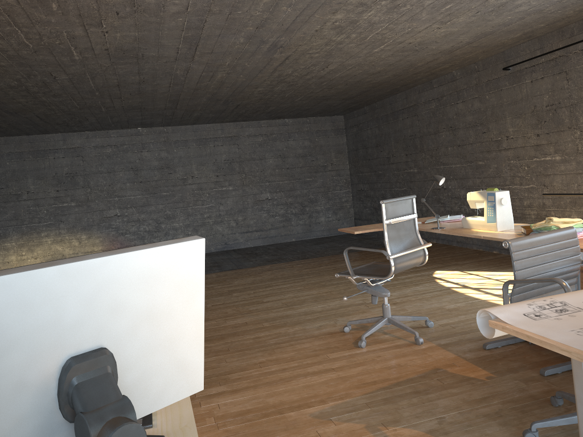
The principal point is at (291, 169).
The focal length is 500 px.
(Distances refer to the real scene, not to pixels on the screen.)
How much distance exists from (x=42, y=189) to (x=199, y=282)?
947 centimetres

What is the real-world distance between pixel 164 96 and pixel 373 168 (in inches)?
181

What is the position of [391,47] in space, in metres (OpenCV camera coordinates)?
(1.07, -1.30, 5.36)

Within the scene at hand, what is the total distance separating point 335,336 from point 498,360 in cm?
121

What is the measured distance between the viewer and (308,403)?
273 cm

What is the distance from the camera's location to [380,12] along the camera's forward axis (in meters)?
4.13

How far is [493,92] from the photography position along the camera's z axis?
6338 mm

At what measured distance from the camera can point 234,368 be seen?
3.35 metres

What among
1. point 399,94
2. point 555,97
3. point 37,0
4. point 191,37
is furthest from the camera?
point 399,94

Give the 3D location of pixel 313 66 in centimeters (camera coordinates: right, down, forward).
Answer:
(26, -121, 589)

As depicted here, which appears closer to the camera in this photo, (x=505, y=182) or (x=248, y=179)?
(x=505, y=182)

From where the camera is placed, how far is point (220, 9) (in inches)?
145

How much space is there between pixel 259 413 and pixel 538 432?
1.33 meters

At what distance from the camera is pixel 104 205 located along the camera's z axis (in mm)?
9621

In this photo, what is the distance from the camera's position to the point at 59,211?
9.39 metres

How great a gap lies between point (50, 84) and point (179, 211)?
4855 mm

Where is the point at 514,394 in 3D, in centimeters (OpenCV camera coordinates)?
(115, 116, 259)

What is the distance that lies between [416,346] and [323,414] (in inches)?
42.8

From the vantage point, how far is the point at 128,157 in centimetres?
978

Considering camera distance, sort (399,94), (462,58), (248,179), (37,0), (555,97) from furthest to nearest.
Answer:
(248,179) > (399,94) > (462,58) > (555,97) > (37,0)

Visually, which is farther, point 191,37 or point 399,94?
point 399,94

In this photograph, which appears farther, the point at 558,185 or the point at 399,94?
the point at 399,94

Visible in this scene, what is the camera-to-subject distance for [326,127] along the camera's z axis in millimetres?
10951
